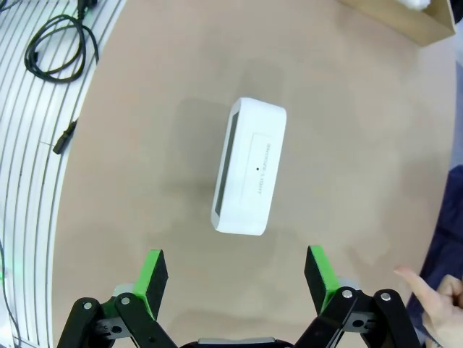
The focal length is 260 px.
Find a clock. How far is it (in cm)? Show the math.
Pixel: (249, 167)
Edges: (236, 233), (261, 102)
Size in pixels = √((261 − 236)² + (233 − 102)²) = 133 px
True size ≈ 13.0 cm
Distance from the camera = focal length × true size ÷ size in pixels = 260 × 13.0 ÷ 133 = 25.4 cm
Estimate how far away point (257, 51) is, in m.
0.310
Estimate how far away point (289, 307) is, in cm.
34.1
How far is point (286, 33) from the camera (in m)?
0.313
